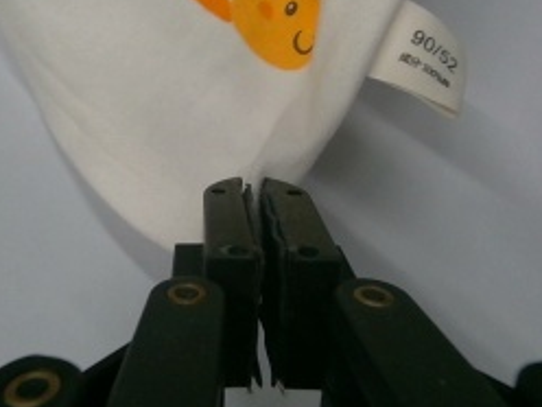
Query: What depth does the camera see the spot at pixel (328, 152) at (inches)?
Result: Approx. 5.7 in
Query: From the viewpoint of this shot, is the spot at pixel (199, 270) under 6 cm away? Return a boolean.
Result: False
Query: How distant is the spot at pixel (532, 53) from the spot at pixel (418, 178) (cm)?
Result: Approx. 5.9 cm
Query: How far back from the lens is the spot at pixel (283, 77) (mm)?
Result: Approx. 131 mm
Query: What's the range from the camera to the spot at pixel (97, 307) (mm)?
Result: Approx. 126 mm
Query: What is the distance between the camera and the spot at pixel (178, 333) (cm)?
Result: Approx. 6.2 cm
